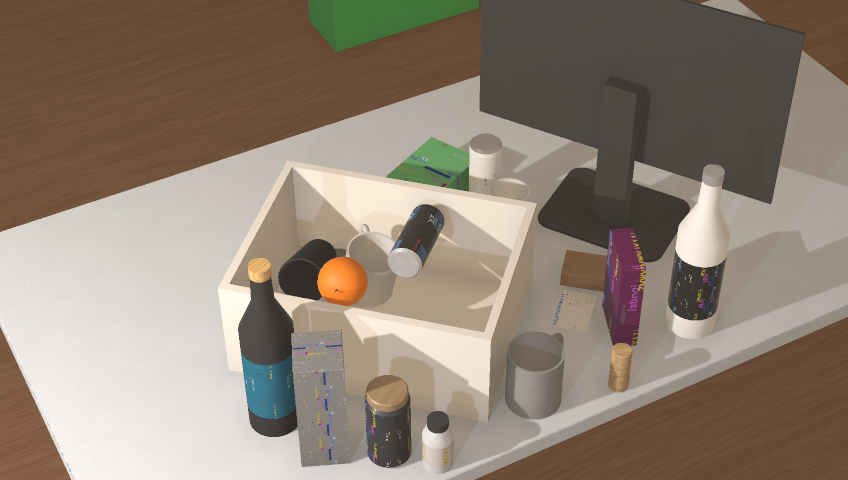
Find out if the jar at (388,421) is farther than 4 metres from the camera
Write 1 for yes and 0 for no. 0
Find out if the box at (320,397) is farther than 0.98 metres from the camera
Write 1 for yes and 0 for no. 1
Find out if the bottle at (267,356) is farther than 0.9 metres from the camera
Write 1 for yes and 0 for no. 1
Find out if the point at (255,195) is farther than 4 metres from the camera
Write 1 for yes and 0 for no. 0
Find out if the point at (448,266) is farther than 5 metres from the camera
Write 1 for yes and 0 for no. 0
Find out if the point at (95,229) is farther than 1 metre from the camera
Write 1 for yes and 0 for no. 1
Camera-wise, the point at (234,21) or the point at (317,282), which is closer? the point at (317,282)
